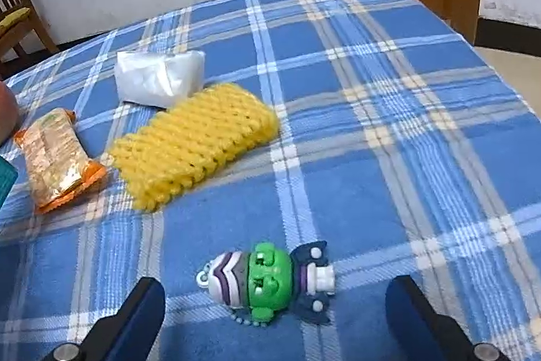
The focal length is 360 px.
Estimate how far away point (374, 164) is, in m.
0.157
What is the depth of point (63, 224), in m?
0.171
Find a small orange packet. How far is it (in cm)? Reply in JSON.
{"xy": [61, 171], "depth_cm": 17.5}
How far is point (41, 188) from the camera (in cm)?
17.2
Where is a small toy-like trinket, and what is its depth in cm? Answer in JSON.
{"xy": [263, 281], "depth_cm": 11.4}
